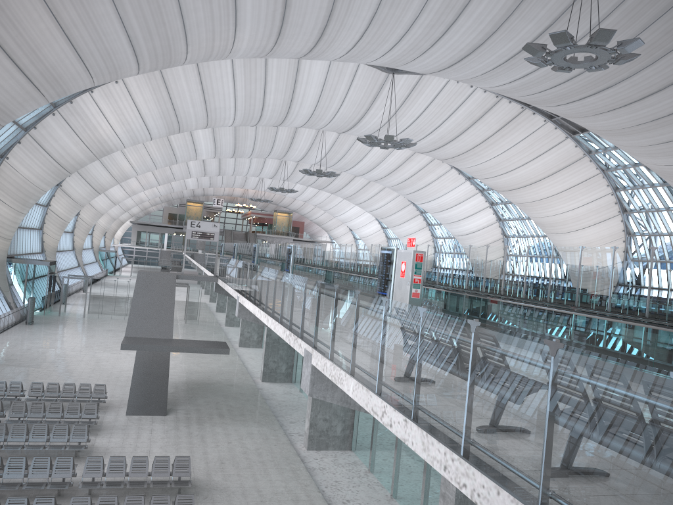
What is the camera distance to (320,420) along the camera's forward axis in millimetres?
19647

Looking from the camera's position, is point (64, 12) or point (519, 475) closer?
point (519, 475)

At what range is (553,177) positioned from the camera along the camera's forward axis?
4752cm

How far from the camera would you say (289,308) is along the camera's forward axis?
1113 centimetres

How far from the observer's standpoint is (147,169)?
196 feet

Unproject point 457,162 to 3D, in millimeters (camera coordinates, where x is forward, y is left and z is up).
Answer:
(50545, -10516, 7837)

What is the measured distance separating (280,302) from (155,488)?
696cm

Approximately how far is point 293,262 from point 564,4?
54.9ft

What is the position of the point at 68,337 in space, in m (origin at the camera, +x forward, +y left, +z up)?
(35.72, 16.41, -5.22)

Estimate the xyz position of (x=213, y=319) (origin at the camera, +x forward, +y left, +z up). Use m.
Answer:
(51.14, 10.76, -5.91)

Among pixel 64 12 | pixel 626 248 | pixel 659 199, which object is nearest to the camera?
pixel 626 248

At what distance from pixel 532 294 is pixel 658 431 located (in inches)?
466

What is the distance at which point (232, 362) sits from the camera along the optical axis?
108 feet

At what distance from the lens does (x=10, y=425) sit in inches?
747

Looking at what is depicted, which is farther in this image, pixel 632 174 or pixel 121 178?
pixel 121 178

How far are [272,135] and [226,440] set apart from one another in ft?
141

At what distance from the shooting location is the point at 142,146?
5541 cm

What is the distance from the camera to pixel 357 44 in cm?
2765

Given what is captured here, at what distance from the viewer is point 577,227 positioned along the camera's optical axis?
166 ft

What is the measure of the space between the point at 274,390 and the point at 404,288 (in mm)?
14936

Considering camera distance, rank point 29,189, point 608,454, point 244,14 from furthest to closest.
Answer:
point 29,189 > point 244,14 > point 608,454

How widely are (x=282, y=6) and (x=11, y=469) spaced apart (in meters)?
18.8

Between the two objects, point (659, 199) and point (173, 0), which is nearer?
point (173, 0)
